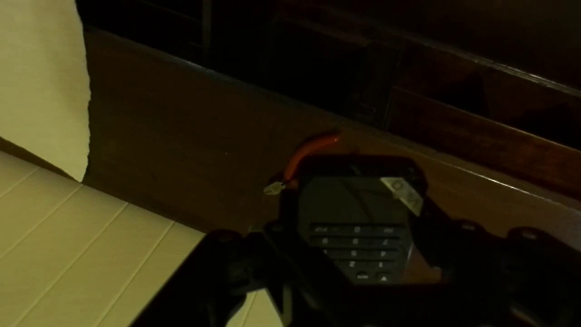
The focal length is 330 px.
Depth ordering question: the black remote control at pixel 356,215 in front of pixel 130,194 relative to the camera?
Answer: Yep
